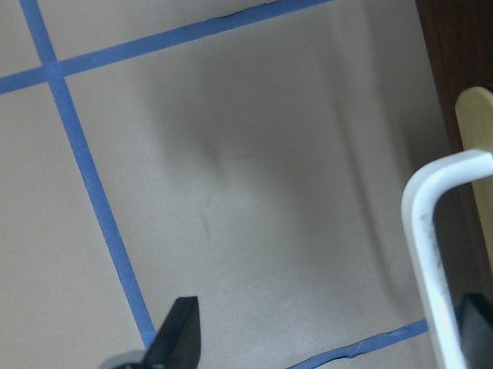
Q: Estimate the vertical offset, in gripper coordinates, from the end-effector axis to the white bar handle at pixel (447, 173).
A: It's 0.049m up.
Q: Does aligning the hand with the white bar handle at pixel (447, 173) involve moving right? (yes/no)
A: Yes.
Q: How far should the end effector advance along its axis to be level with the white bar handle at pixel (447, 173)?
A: 0.007m from the fingertips.
